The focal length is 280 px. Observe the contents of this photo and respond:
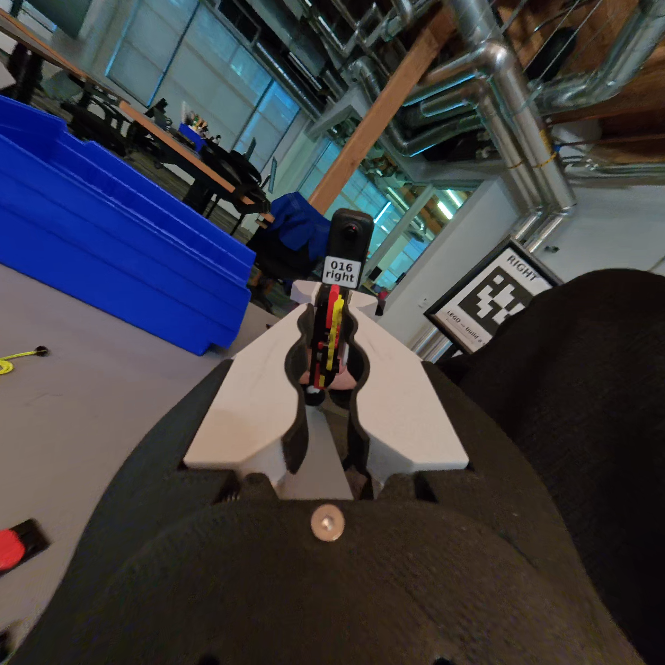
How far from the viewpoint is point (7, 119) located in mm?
281

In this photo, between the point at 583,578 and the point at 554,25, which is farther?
the point at 554,25

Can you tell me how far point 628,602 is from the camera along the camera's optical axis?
0.162 metres

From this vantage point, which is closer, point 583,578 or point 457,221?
point 583,578

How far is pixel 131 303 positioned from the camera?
0.275 m

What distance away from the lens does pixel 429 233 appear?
15.770 feet

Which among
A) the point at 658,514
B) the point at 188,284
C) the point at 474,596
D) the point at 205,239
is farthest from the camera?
the point at 205,239

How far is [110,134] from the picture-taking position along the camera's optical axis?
96.67 inches

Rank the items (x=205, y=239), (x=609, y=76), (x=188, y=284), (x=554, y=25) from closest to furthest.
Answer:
(x=188, y=284), (x=205, y=239), (x=609, y=76), (x=554, y=25)

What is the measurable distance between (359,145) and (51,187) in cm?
282.0

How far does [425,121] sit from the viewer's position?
3155mm

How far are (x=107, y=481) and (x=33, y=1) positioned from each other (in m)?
6.263

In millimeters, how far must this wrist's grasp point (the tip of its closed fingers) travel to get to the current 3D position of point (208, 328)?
200

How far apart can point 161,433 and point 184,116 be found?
2621mm

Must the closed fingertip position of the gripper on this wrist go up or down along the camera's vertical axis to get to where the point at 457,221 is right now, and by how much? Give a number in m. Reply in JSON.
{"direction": "up", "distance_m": 1.169}

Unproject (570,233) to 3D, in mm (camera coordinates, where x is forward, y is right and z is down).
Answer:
(2608, 2223, -921)

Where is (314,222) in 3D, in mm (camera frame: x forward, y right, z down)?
(2462, -160, -970)

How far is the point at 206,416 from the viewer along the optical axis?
7.5 centimetres

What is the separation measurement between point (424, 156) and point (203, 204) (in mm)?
3276

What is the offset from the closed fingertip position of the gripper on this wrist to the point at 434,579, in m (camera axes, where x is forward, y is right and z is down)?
(-0.109, 0.016, 0.053)

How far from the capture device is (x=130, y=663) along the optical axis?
3.6 centimetres

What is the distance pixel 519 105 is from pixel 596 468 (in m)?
2.781

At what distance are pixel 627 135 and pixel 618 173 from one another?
18.21 inches

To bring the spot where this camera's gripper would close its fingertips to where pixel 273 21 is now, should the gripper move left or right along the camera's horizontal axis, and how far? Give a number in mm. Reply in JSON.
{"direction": "left", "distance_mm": 791}

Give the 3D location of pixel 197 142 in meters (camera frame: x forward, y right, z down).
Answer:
(1.853, -0.896, -1.262)

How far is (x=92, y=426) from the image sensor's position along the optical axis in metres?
0.184

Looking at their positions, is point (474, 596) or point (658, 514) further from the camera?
point (658, 514)
